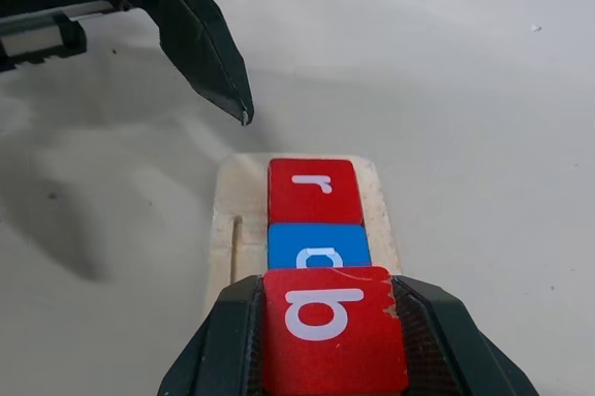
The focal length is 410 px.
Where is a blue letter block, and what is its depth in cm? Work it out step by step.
Position in the image: (296, 244)
Edge pixels: (268, 245), (367, 245)
Size in the image = 367 - 268 = 99 px
Actual size ~ 3.1 cm
Depth = focal length * actual size / size in the image = 410 * 3.1 / 99 = 12.8 cm
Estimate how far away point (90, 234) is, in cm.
13.7
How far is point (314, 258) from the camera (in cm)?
12.3
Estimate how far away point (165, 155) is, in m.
0.161
